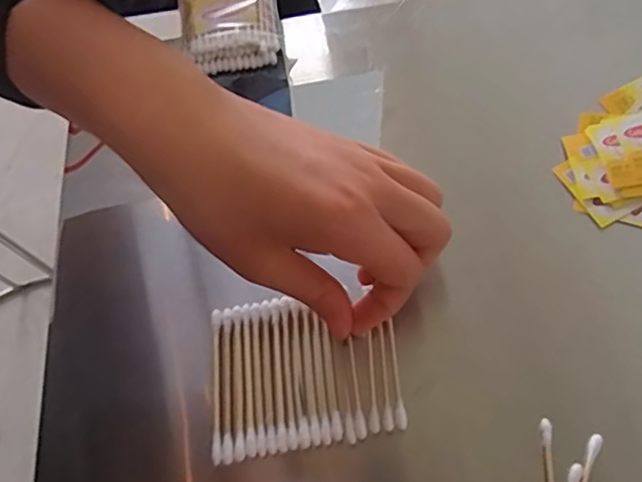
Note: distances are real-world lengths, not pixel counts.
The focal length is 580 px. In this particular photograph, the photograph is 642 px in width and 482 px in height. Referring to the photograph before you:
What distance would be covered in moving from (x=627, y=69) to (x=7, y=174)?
0.907m

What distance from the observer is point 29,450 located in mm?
783

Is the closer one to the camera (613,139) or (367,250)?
(367,250)

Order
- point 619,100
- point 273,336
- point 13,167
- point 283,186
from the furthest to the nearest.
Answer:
point 13,167
point 619,100
point 273,336
point 283,186

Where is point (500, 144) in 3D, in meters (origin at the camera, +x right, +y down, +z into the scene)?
(0.132, -0.070, 0.412)

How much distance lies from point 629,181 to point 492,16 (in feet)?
0.485

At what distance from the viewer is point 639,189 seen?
286mm

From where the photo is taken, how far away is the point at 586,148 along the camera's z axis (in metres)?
0.304

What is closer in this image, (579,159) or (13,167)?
(579,159)

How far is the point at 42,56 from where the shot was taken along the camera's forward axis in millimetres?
227

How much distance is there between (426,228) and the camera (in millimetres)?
253

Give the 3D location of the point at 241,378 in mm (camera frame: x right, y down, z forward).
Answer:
(-37, 65, 279)

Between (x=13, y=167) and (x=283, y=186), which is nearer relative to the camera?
(x=283, y=186)

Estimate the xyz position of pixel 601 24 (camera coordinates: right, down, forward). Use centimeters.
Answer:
(17.1, -13.2, 33.8)

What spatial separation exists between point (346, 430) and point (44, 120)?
2.858ft

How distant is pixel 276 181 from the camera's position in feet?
0.735

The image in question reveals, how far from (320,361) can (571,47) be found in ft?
0.792

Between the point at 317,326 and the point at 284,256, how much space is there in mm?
54

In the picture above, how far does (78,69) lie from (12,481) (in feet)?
2.305

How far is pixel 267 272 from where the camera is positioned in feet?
0.810

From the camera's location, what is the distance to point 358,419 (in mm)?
257

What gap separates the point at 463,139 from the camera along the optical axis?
0.428 m

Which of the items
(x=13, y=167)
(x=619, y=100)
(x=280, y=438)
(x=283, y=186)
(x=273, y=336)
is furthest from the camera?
(x=13, y=167)
